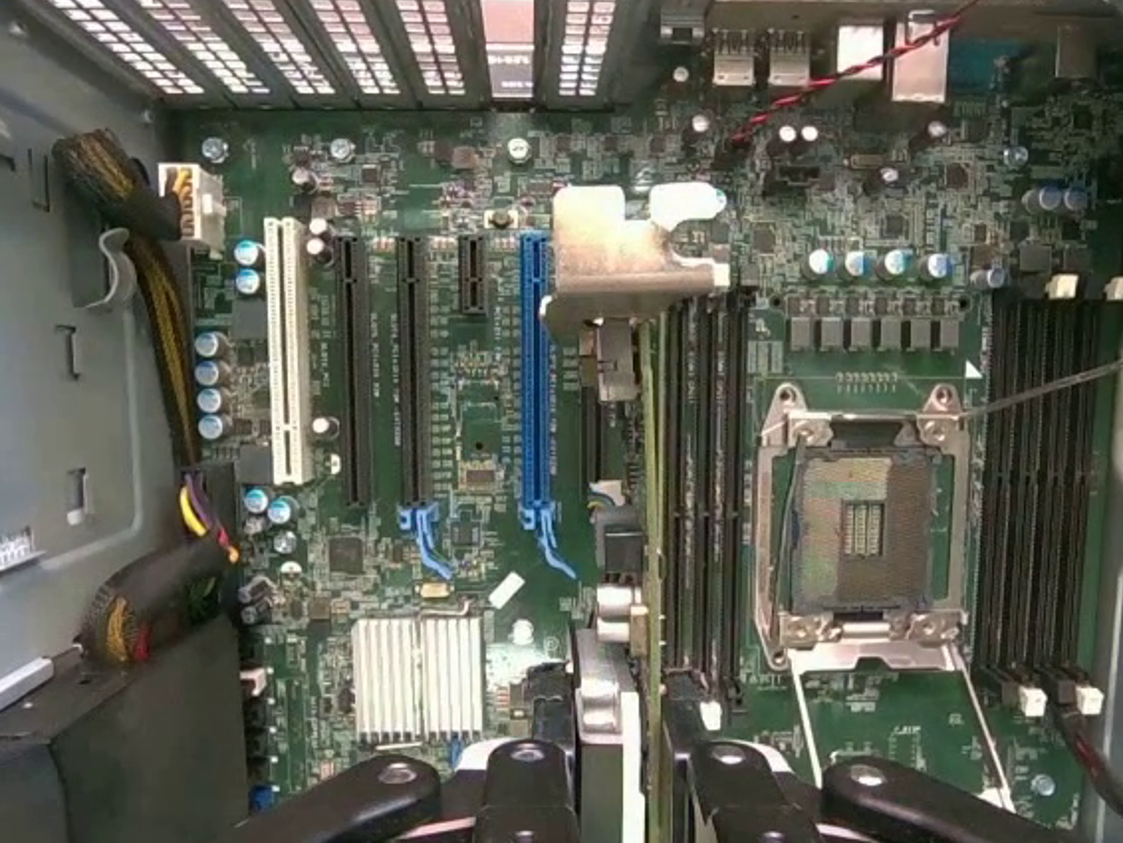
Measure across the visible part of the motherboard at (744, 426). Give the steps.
True span: about 31.7 cm
Edge pixels: (201, 412), (1107, 436)
Span in the image = sqrt((1107 - 201)^2 + (436 - 412)^2) = 906 px
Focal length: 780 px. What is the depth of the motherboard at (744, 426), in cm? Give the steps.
Depth = focal length * true span / span in the image = 780 * 31.7 / 906 = 27.3 cm
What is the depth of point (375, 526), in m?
0.270
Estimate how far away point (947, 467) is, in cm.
27.6
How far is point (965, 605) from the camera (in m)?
0.281
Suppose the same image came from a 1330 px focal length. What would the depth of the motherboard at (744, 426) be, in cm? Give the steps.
Depth = focal length * true span / span in the image = 1330 * 31.7 / 906 = 46.5 cm
